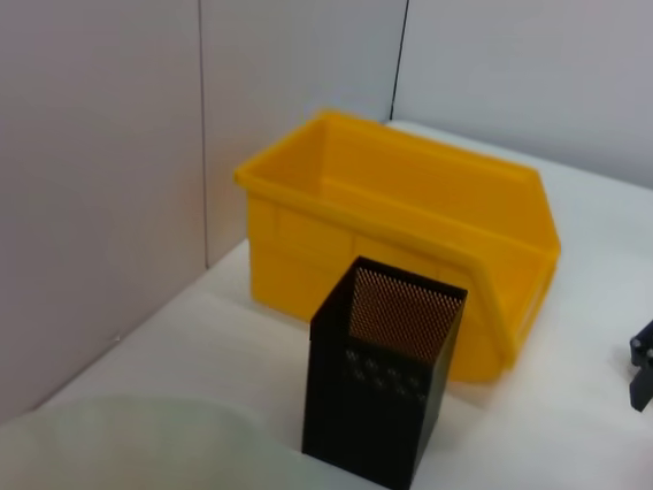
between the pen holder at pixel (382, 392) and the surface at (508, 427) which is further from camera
The surface at (508, 427)
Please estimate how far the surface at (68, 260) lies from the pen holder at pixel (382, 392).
8.3 in
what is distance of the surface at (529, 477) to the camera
17.5 in
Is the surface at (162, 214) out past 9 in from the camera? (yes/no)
Yes
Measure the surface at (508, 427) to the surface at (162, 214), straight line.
11.2 in
